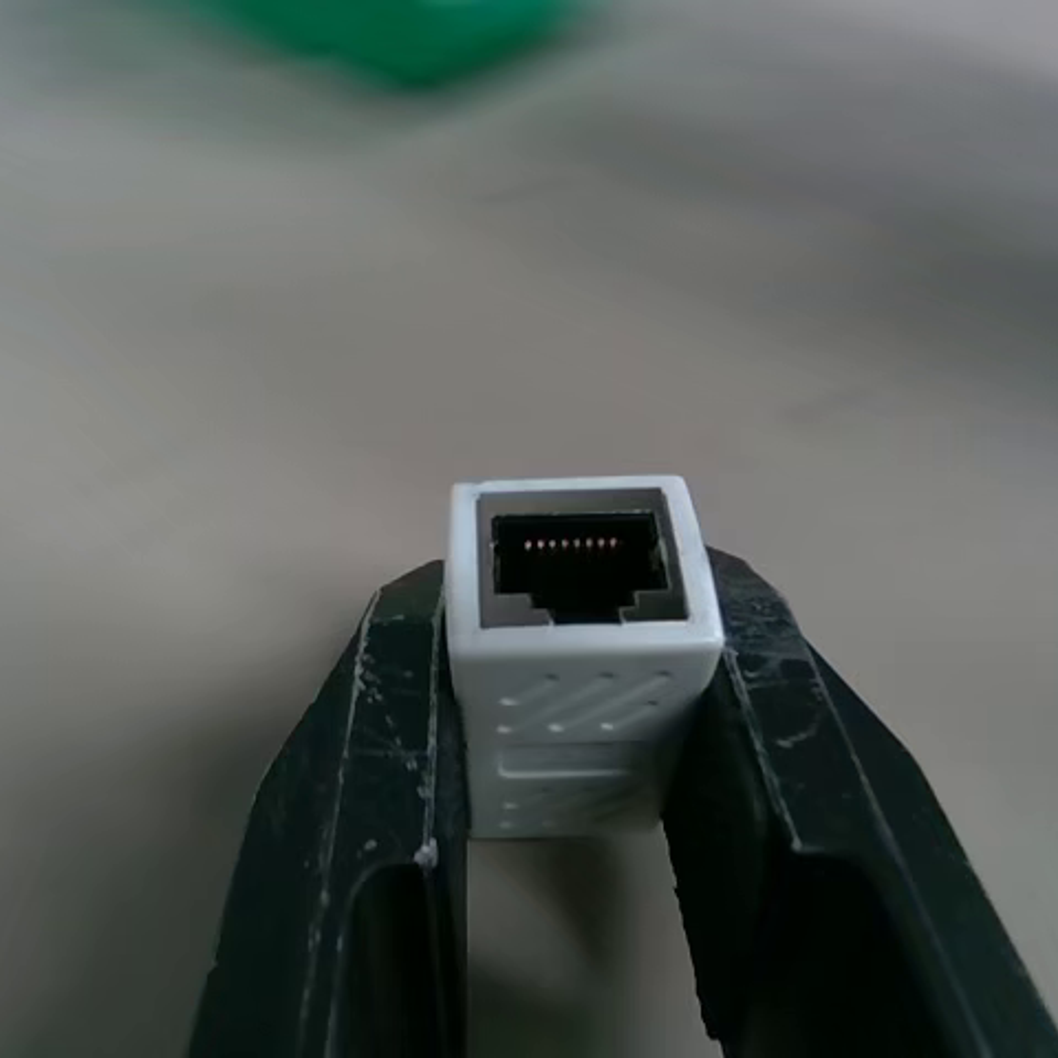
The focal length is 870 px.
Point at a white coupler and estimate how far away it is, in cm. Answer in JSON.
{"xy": [585, 638], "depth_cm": 6.9}
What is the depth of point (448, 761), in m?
0.066
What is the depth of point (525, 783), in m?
0.083
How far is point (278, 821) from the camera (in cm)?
6.0
